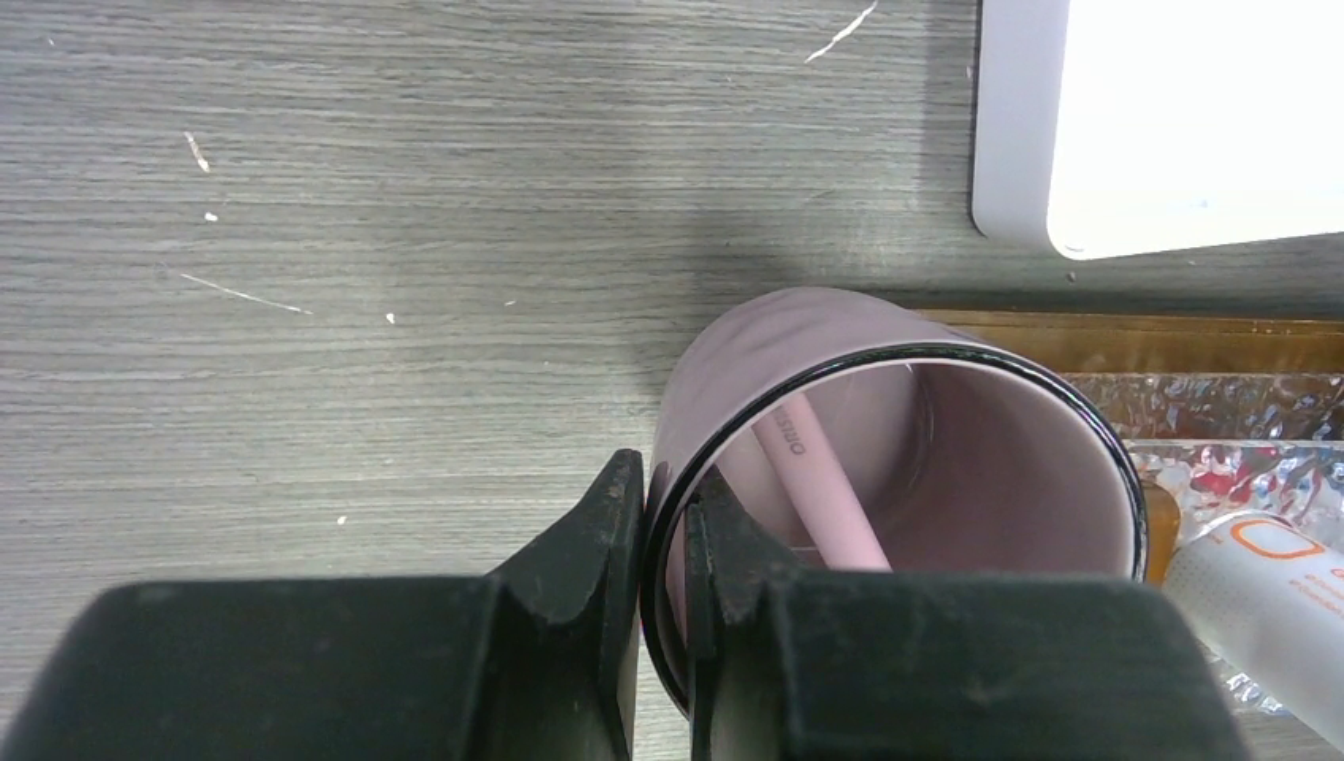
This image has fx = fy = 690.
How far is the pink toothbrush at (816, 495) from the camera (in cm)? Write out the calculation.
Actual span ≈ 1.4 cm
Edges: (794, 508), (847, 479)
Span in the image = √((847 − 794)² + (508 − 479)²) = 60 px
Depth = focal length × actual span ÷ span in the image = 690 × 1.4 ÷ 60 = 16.1 cm
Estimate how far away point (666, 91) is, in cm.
19.9
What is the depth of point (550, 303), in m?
0.214
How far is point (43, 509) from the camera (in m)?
0.216
